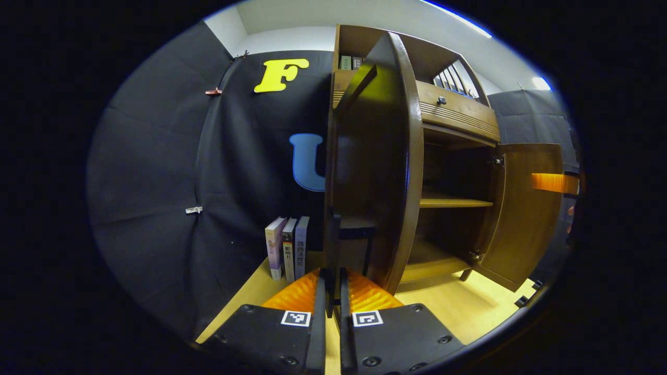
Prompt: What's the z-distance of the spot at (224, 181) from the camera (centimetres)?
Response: 70.8

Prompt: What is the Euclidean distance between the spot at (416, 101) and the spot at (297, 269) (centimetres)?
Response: 60.5

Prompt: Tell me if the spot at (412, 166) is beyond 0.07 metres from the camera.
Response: yes

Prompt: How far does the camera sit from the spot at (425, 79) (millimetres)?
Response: 651

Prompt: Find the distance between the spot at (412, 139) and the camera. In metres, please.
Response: 0.096

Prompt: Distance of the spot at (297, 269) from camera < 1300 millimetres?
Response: yes

